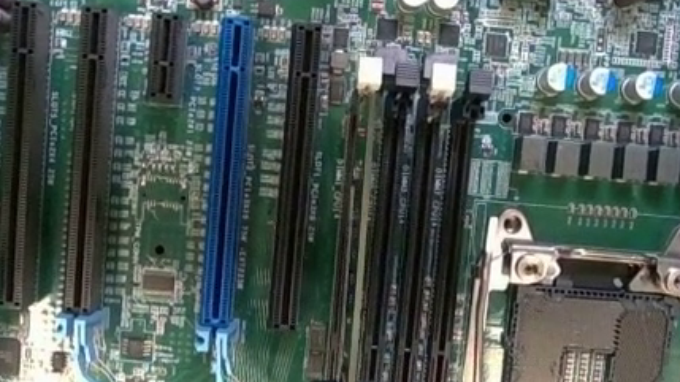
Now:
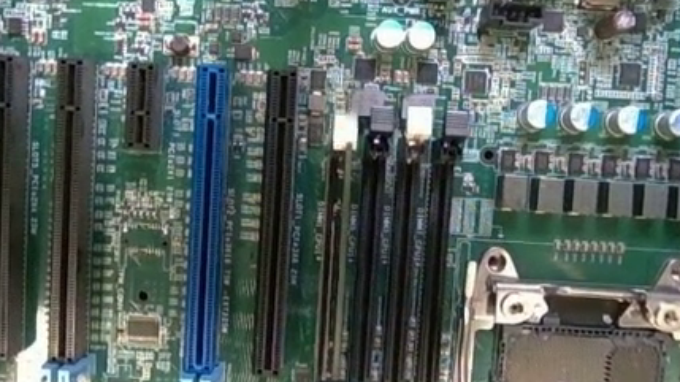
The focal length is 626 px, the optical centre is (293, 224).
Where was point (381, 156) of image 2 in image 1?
[401, 115]
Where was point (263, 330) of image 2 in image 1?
[281, 285]
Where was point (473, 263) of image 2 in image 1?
[488, 225]
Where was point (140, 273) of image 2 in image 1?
[157, 227]
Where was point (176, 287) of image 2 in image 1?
[193, 242]
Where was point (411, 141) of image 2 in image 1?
[434, 99]
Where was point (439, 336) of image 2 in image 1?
[454, 296]
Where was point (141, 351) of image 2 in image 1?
[156, 305]
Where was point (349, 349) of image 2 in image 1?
[365, 307]
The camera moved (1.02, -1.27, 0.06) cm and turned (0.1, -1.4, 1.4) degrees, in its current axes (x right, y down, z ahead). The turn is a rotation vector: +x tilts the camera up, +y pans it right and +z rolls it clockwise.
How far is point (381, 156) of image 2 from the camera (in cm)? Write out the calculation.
In image 1: (401, 115)
Lens distortion: small
Without the rotation = (401, 115) rotated by (-0.1, 1.4, -1.4) degrees = (414, 113)
Shift in y = 113 - 156 = -43 px
Pixels from centre = 113 - 224 = -111 px
Depth = (focal length * move down - pixels from centre * move ahead) / shift = (626 * (-1.27) - (-111) * 0.06) / (-43) = (-795.02 - (-6.66)) / (-43) = -788.36 / (-43) = 18.3 cm
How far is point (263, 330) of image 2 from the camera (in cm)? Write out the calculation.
In image 1: (281, 285)
Lens distortion: small
Without the rotation = (281, 285) rotated by (-0.1, 1.4, -1.4) degrees = (298, 286)
Shift in y = 286 - 330 = -44 px
Pixels from centre = 286 - 224 = 62 px
Depth = (focal length * move down - pixels from centre * move ahead) / shift = (626 * (-1.27) - 62 * 0.06) / (-44) = (-795.02 - 3.72) / (-44) = -798.74 / (-44) = 18.2 cm
